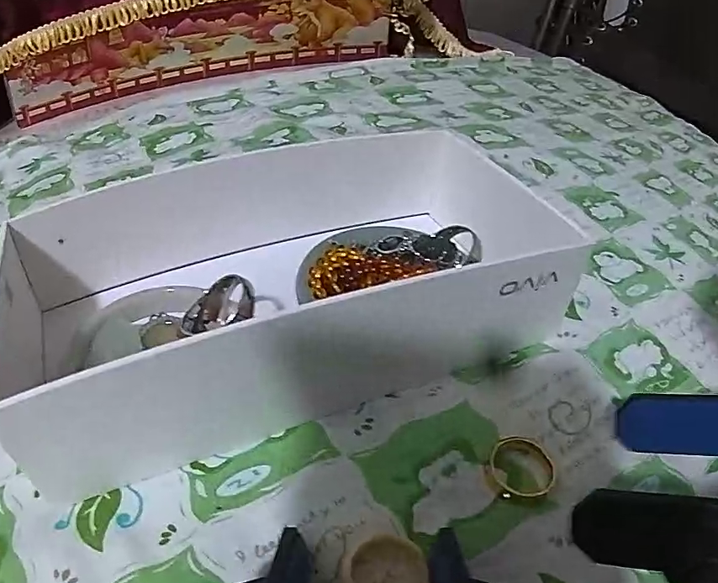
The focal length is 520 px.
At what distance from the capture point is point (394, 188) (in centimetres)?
23.1

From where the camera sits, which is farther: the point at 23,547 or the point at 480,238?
the point at 480,238

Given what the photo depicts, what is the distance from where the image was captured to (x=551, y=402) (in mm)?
160

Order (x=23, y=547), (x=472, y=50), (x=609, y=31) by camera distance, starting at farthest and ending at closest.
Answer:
1. (x=609, y=31)
2. (x=472, y=50)
3. (x=23, y=547)

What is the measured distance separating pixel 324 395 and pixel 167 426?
0.151 feet

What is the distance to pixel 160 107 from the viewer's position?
1.213 feet

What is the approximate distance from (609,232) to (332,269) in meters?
0.17

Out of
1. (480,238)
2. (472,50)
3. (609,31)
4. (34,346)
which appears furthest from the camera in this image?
(609,31)

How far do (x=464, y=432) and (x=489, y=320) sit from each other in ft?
0.12

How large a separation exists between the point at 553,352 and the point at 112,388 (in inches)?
5.79

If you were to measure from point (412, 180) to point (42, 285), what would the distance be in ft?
0.53

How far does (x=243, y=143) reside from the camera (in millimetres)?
305

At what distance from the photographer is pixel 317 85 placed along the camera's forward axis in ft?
1.35

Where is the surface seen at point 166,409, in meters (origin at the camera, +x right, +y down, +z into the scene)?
(-0.048, 0.028, 0.120)

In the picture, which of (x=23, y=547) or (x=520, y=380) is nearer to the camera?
(x=23, y=547)

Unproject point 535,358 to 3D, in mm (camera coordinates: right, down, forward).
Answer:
(63, 22, 177)

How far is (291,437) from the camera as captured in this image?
0.15 metres

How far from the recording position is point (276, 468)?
136mm

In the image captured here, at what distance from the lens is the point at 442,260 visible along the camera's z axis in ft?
0.62

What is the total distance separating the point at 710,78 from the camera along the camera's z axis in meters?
0.57

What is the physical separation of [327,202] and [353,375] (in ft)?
0.32

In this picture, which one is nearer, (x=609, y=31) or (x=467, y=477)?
(x=467, y=477)

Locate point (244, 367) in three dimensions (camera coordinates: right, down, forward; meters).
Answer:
(-0.028, 0.018, 0.124)
